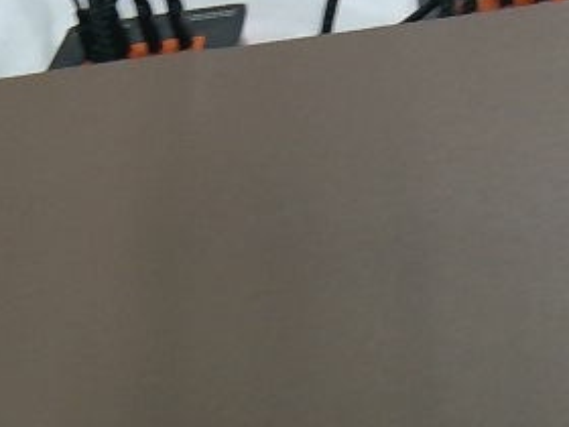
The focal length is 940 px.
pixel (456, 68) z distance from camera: 12.2 inches
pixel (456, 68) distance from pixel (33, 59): 10.5 inches
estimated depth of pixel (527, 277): 10.5 inches
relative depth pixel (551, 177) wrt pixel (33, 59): -8.5 inches
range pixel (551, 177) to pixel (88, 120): 6.2 inches
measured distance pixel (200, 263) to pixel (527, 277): 3.9 inches
